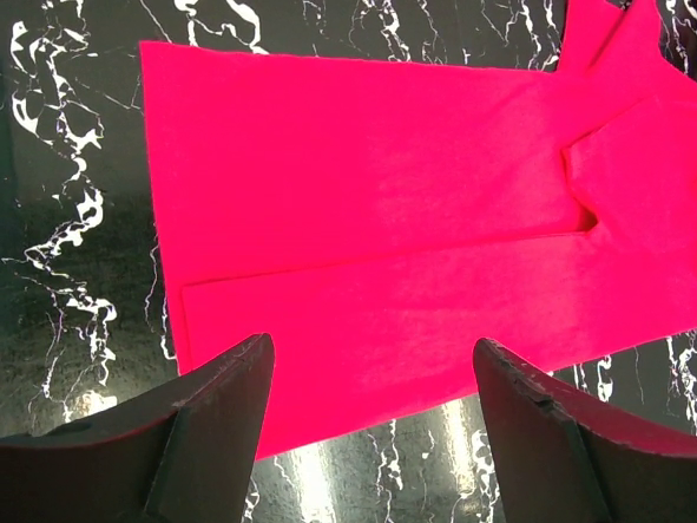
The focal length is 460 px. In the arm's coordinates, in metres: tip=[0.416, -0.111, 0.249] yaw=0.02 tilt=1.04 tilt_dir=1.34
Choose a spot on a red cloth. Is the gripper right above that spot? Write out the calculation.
Red cloth: at (379, 215)
Where the gripper would land: (258, 344)
Offset right in the picture ~ 0.099 m
Offset up in the picture ~ 0.115 m
Picture right, in the arm's axes = (cos(yaw), sin(yaw)) = (cos(0.02), sin(0.02)) = (1.000, 0.020)
Picture up, in the arm's axes = (-sin(yaw), cos(yaw)) = (-0.020, 1.000)
Move = offset right * picture right + offset up * picture up = 0.099 * (1.000, 0.020) + 0.115 * (-0.020, 1.000) = (0.097, 0.117) m
Target = tip + move = (0.416, -0.111) + (0.097, 0.117) = (0.513, 0.006) m
Distance to move = sqrt(0.097**2 + 0.117**2) = 0.152 m
Lined up (within 0.02 m)? 0.152 >= 0.02, so no
